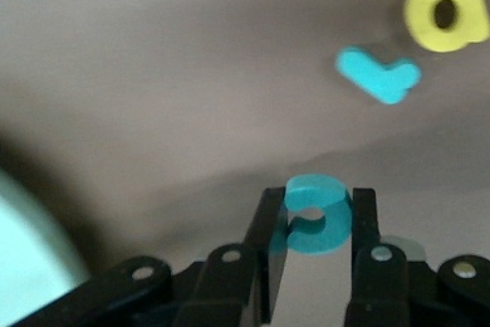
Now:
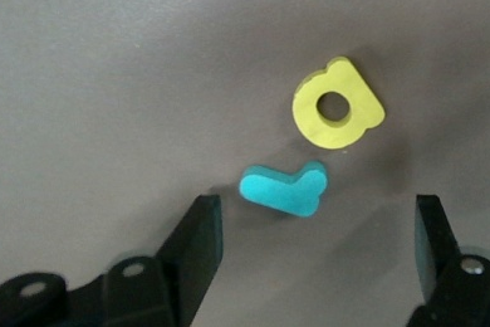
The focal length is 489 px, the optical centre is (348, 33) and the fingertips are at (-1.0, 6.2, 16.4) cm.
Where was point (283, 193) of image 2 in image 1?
[375, 77]
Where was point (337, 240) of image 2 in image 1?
[411, 132]
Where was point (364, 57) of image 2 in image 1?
out of view
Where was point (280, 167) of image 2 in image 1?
[379, 54]
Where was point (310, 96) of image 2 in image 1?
out of view
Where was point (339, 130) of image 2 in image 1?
[444, 35]
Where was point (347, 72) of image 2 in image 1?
out of view
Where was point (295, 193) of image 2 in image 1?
[386, 80]
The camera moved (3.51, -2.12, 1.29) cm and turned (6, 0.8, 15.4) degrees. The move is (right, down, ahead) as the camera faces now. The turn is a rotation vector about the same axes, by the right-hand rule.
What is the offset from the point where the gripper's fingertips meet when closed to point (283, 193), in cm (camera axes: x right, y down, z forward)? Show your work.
In image 1: (375, 77)
Lens distortion: small
With the camera's turn undone = (375, 77) rotated by (-6, -0.8, -15.4) degrees = (386, 121)
Parallax in x = 386 - 283 = 103 px
Pixels from centre = 386 - 348 = 38 px
Depth = (focal length * move right - pixels from centre * move ahead) / parallax = (489 * 3.51 - 38 * 1.29) / 103 = (1716.39 - 49.02) / 103 = 1667.37 / 103 = 16.2 cm
Right of the camera = (x - centre x) * depth / focal length = (283 - 348) * 16.2 / 489 = -2.2 cm
Down from the camera = (y - centre y) * depth / focal length = (193 - 33) * 16.2 / 489 = 5.3 cm
From the fingertips = (right, down, depth) - fingertips = (-2.2, 5.3, 16.2) - (-1.0, 6.2, 16.4) = (-1.2, -0.9, -0.2) cm
Between the fingers? yes
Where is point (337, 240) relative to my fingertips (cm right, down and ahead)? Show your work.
In image 1: (411, 132)
Lens distortion: small
With the camera's turn undone = (411, 132) rotated by (-6, -0.8, -15.4) degrees = (437, 166)
Parallax in x = 437 - 337 = 100 px
Pixels from centre = 437 - 348 = 89 px
Depth = (focal length * move right - pixels from centre * move ahead) / parallax = (489 * 3.51 - 89 * 1.29) / 100 = (1716.39 - 114.81) / 100 = 1601.58 / 100 = 16.0 cm
Right of the camera = (x - centre x) * depth / focal length = (337 - 348) * 16.0 / 489 = -0.4 cm
Down from the camera = (y - centre y) * depth / focal length = (240 - 33) * 16.0 / 489 = 6.8 cm
From the fingertips = (right, down, depth) - fingertips = (-0.4, 6.8, 16.0) - (-1.0, 6.2, 16.4) = (0.6, 0.6, -0.4) cm
Between the fingers? yes
